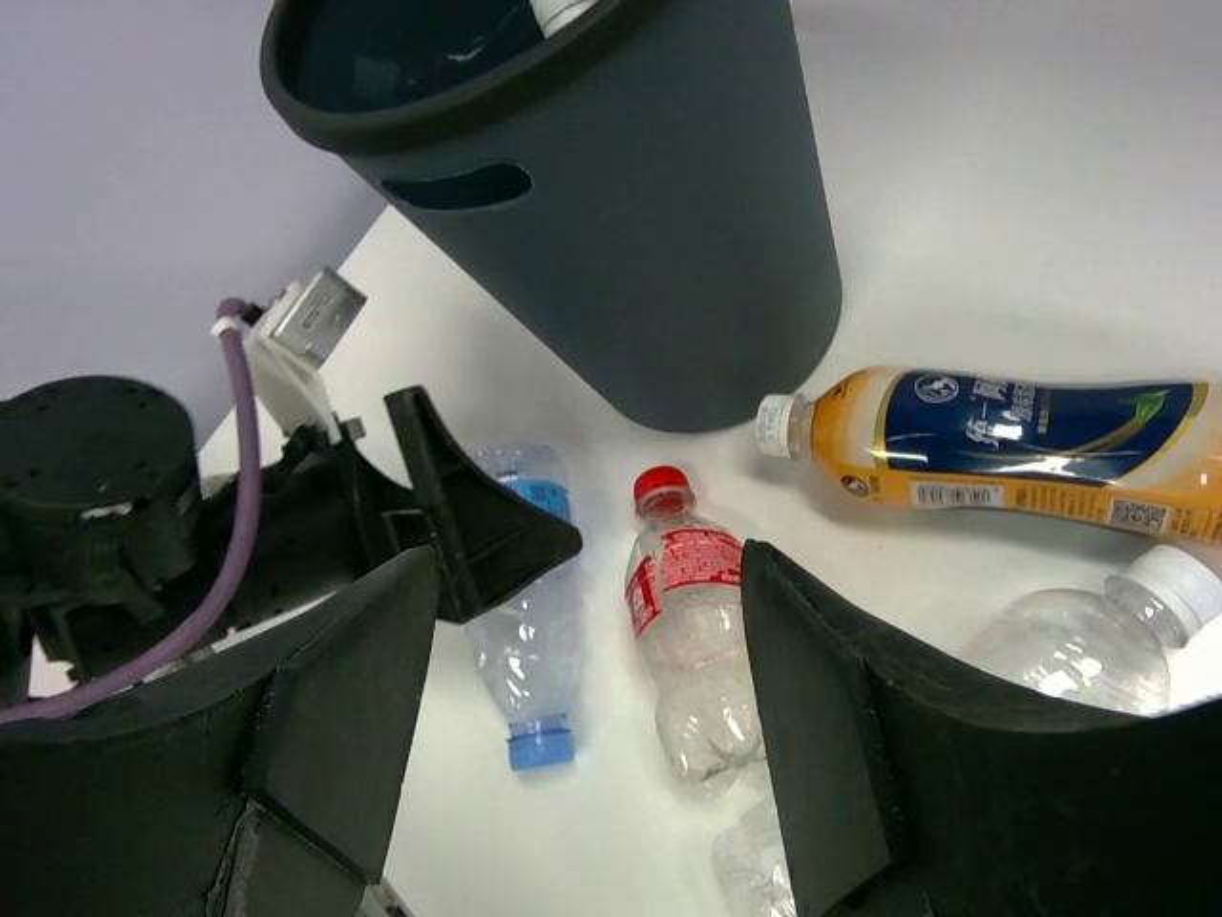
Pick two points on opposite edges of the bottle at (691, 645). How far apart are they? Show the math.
Real span: about 15.5 cm
Edges: (673, 469), (707, 790)
Span in pixels = sqrt((707 - 673)^2 + (790 - 469)^2) = 323 px
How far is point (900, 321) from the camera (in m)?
0.399
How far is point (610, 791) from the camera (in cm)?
36.0
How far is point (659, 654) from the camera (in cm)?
32.4
